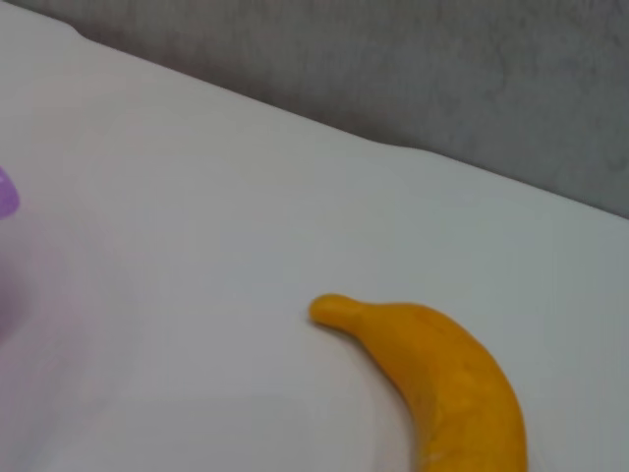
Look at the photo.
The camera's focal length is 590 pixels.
### Which one is less deep in the scene, the spot at pixel (206, 439) or the spot at pixel (8, 168)?
(A) the spot at pixel (8, 168) (B) the spot at pixel (206, 439)
(B) the spot at pixel (206, 439)

### The spot at pixel (167, 106) is less than 200 mm from camera, true?
(A) No (B) Yes
(A) No

### between the spot at pixel (430, 92) and the spot at pixel (90, 411) which is further from camera
(A) the spot at pixel (430, 92) (B) the spot at pixel (90, 411)
(A) the spot at pixel (430, 92)

### depth of the spot at pixel (191, 356)
(A) 488 mm (B) 881 mm (C) 270 mm (D) 150 mm
(C) 270 mm

### Is the spot at pixel (5, 328) in excess of 200 mm from the lens?
(A) Yes (B) No
(A) Yes

### How far is the spot at pixel (167, 106) away from the spot at pixel (191, 356)?
(A) 301 mm (B) 70 mm (C) 114 mm (D) 185 mm
(A) 301 mm

